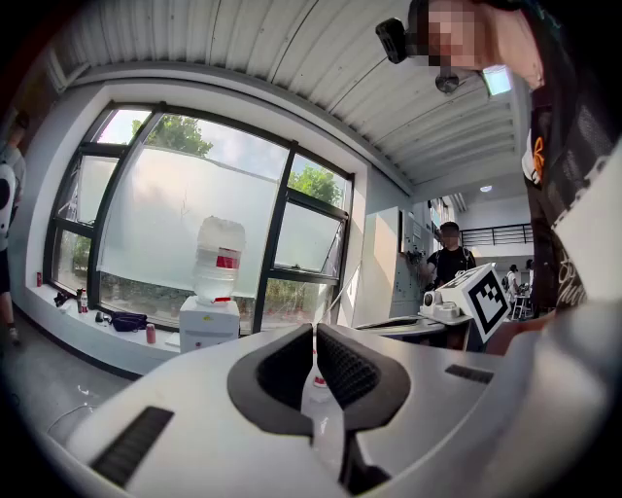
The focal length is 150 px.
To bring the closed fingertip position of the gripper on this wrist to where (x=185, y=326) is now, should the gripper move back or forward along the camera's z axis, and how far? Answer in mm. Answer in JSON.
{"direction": "forward", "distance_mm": 417}

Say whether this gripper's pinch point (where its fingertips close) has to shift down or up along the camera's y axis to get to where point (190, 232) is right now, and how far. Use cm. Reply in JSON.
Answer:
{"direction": "up", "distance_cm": 21.2}

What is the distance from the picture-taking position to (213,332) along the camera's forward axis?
0.602 metres

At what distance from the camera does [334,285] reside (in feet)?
5.854

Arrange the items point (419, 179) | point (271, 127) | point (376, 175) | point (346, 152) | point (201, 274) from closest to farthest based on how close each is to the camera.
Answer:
point (201, 274)
point (271, 127)
point (346, 152)
point (376, 175)
point (419, 179)

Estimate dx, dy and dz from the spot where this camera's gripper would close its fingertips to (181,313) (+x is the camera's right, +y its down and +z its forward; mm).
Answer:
(-632, 244, 415)

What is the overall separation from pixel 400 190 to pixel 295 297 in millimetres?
2380

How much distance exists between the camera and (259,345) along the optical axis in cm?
7.4

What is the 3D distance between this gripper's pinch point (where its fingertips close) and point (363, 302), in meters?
1.485

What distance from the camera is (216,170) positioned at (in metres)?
1.183

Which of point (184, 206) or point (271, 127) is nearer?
point (184, 206)

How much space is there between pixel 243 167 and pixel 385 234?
1.590m

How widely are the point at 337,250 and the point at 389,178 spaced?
4.745ft

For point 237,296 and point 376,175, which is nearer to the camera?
point 237,296

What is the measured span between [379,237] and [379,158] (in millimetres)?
1233

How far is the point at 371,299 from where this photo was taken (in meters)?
1.352

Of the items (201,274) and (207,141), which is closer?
(201,274)

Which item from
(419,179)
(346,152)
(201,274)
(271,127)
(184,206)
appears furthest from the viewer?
(419,179)

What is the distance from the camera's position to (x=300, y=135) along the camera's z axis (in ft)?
4.723

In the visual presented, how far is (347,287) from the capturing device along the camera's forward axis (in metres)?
1.670

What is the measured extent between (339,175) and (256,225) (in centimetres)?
135.1

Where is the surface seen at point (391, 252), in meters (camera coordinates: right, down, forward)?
(0.723, 0.013, 1.273)

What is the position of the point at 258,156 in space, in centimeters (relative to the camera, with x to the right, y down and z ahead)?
(-59.8, -102.9, 137.7)

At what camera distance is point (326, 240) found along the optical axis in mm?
1780

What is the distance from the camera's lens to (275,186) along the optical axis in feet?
4.807

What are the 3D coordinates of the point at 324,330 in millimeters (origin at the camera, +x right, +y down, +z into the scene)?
(8, 58, 99)

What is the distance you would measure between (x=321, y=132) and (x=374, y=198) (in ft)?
3.406
